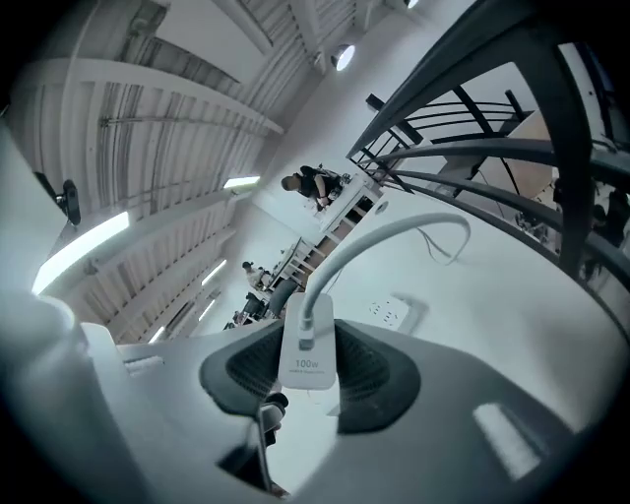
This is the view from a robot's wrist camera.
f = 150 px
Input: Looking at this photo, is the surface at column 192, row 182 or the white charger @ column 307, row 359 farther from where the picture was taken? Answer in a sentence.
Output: Given the surface at column 192, row 182 and the white charger @ column 307, row 359, the farther one from the lens is the surface at column 192, row 182.
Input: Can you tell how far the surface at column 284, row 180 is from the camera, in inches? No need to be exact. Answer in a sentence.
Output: From the lens, the surface at column 284, row 180 is about 69 in away.
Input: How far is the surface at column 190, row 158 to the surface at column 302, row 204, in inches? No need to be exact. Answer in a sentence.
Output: The distance of the surface at column 190, row 158 from the surface at column 302, row 204 is about 106 in.
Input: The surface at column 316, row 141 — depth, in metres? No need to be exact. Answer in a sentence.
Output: The surface at column 316, row 141 lies at roughly 3.00 m from the camera.
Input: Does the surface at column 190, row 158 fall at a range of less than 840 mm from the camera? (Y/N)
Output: N.
